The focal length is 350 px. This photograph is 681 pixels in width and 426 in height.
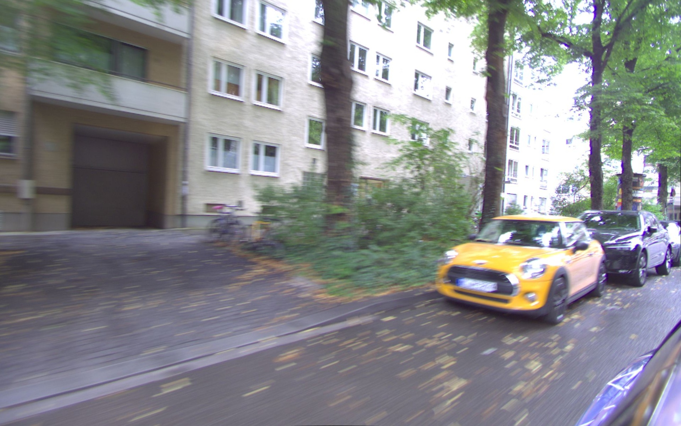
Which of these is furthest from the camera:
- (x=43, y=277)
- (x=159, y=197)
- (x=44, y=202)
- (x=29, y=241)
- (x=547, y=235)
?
(x=159, y=197)

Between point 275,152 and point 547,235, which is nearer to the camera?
point 547,235

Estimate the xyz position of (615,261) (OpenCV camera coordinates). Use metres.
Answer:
(5.86, 1.06, 7.39)

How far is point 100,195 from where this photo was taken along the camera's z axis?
1401cm

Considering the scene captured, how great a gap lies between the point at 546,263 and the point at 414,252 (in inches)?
96.8

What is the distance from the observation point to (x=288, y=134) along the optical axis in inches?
607

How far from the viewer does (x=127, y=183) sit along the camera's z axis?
14603 millimetres

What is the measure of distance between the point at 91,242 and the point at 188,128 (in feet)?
17.3

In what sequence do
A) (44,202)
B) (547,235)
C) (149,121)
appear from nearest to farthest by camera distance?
1. (547,235)
2. (44,202)
3. (149,121)

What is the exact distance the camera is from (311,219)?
23.7 ft

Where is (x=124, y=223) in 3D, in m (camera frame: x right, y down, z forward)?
(-8.76, 0.59, 14.60)

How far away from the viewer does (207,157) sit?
524 inches

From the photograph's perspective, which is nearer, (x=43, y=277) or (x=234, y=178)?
(x=43, y=277)

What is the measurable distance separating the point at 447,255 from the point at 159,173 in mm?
11585

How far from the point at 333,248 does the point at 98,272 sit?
4.11 m

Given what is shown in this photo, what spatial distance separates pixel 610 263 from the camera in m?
7.33

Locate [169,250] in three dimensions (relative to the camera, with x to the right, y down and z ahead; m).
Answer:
(-3.93, 0.95, 8.30)

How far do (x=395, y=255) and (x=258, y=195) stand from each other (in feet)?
12.9

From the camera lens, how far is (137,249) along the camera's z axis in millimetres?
8416

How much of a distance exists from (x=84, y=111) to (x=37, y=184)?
2.47 meters

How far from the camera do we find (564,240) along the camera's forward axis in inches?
209

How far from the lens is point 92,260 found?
276 inches

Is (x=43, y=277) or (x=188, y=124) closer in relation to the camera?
(x=43, y=277)
